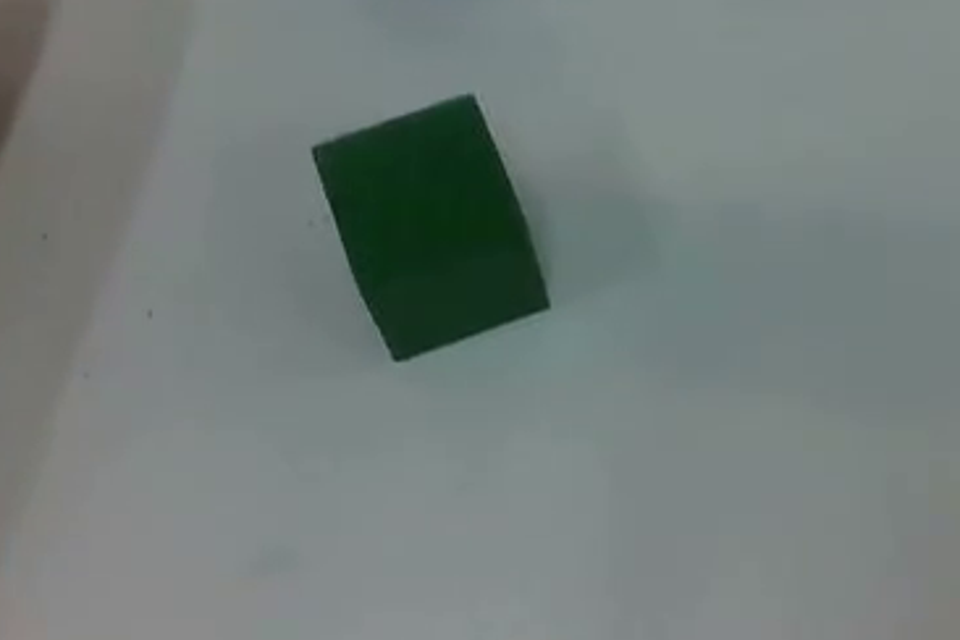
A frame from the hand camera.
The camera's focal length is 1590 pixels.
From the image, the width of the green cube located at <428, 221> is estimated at 5 centimeters.
